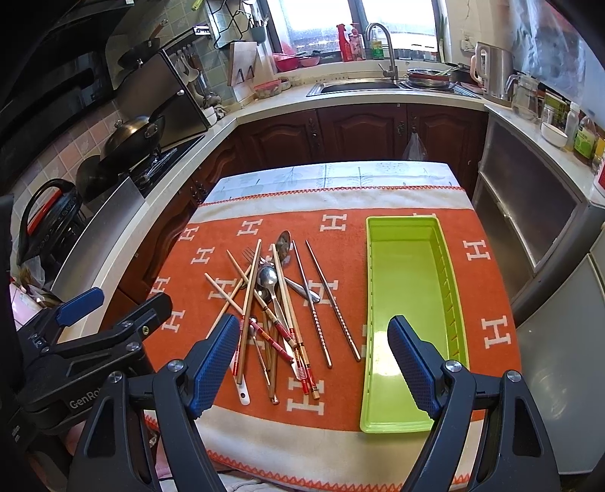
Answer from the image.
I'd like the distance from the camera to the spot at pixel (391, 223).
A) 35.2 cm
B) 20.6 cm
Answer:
A) 35.2 cm
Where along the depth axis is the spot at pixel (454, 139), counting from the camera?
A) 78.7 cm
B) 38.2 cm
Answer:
A) 78.7 cm
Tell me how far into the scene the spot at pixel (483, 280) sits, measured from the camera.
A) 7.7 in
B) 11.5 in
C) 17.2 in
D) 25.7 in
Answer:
B) 11.5 in
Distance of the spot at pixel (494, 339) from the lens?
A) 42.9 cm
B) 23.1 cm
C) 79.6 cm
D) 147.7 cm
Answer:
B) 23.1 cm
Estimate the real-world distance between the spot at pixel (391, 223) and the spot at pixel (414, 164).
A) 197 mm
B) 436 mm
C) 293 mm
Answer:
C) 293 mm
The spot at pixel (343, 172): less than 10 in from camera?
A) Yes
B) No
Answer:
B) No
